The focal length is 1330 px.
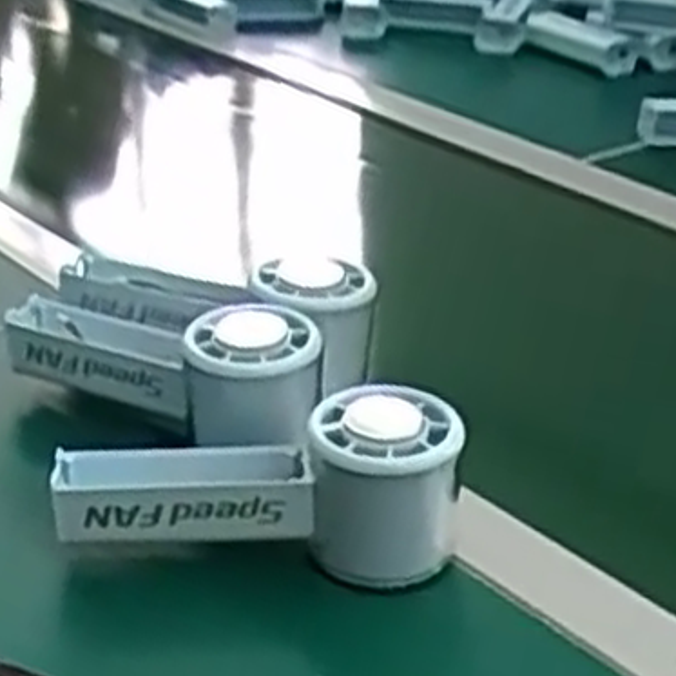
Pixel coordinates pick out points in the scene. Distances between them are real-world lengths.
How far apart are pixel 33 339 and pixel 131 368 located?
0.179ft

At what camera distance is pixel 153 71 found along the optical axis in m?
1.24

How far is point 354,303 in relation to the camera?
0.60 m

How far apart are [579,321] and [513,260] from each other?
0.07m

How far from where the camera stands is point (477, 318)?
43.85 inches

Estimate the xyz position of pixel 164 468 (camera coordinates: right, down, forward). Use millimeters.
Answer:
(-65, 48, 489)

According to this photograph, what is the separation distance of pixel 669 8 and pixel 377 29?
0.790 ft

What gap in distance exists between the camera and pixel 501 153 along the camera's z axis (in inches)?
37.05

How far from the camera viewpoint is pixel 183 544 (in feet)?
1.62

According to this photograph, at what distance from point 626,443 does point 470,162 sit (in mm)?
312

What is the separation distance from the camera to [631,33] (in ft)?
3.69

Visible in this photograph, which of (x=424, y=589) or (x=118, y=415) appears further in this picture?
(x=118, y=415)

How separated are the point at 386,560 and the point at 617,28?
748mm

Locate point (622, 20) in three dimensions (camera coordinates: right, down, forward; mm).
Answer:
(229, -253, 1122)

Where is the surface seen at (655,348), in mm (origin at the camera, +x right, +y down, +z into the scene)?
(235, 10, 1003)

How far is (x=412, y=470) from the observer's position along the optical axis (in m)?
0.47

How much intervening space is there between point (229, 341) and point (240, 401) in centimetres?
2.6

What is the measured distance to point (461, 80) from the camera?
42.38 inches

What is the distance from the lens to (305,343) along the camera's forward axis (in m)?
0.55
